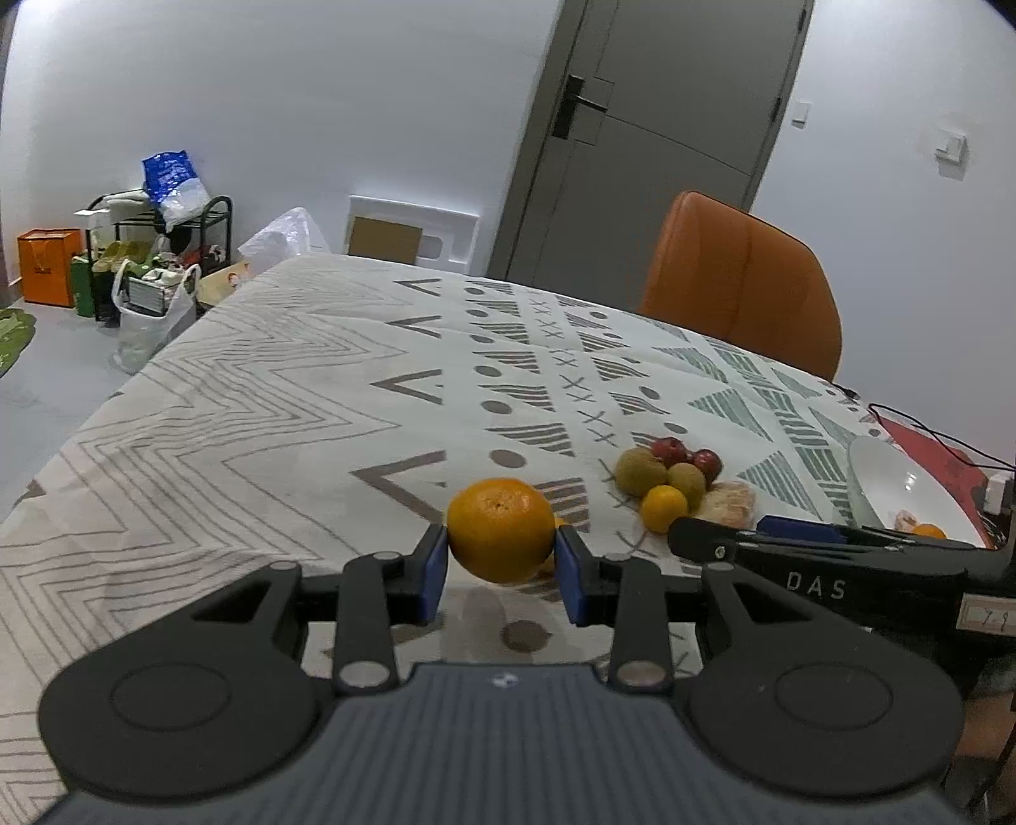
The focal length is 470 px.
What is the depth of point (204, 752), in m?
0.038
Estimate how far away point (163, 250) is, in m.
1.316
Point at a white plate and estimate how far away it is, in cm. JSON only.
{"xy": [887, 482], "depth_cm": 32.0}
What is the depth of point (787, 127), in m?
1.256
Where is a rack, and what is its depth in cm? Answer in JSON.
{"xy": [216, 213], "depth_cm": 139.4}
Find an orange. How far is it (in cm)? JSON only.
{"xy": [499, 520], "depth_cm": 14.1}
